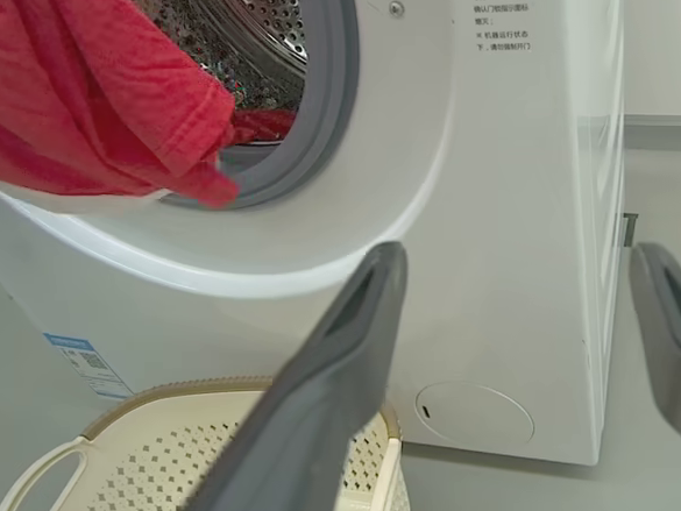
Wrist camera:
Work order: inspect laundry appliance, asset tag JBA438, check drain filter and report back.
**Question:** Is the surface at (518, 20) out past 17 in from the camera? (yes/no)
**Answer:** No

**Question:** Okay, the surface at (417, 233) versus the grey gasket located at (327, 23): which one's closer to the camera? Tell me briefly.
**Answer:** It looks like the grey gasket located at (327, 23) is nearer.

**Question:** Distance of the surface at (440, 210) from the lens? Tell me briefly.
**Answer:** 14.5 in or so.

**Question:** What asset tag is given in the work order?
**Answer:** JBA438

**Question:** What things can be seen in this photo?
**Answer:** A white front-loading washing machine, red fabric, a cream perforated basket and two grey gripper fingers are in view.

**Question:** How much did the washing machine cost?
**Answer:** The photo can't show what the washing machine cost, so I can't tell.

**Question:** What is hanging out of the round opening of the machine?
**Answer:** A piece of red fabric is hanging out of the opening.

